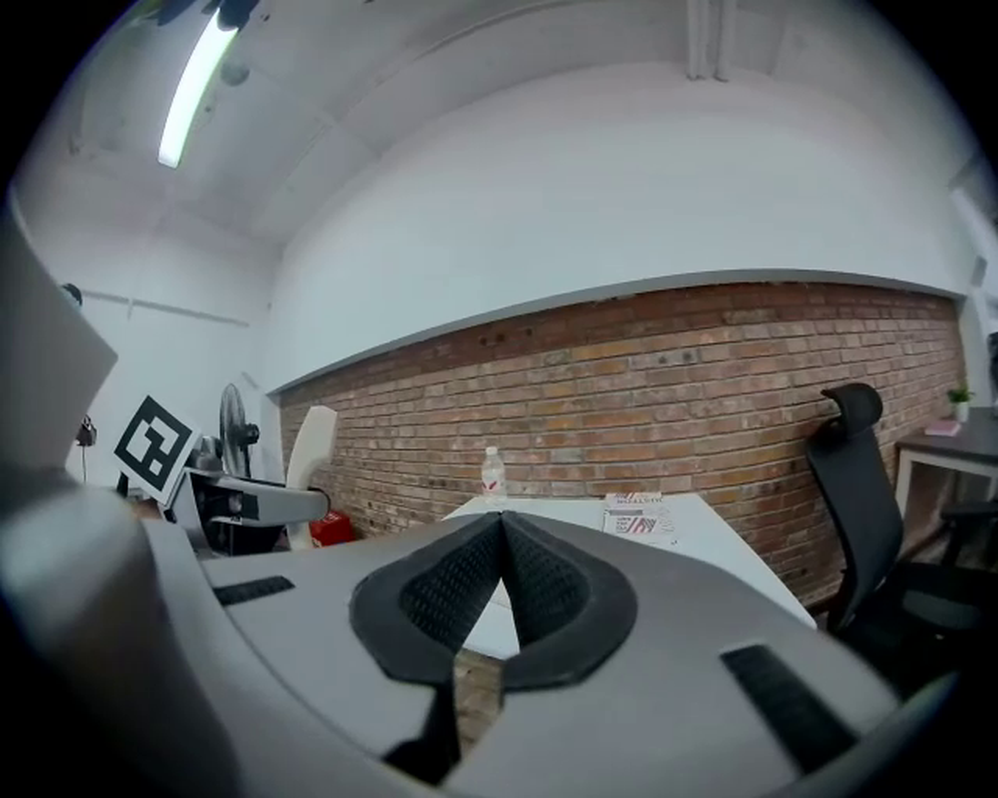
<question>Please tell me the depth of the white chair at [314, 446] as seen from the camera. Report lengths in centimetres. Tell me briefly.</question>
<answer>Looks like 18.6 centimeters.</answer>
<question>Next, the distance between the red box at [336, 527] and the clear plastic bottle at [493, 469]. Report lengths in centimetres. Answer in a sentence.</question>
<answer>I get 117.2 centimeters.</answer>
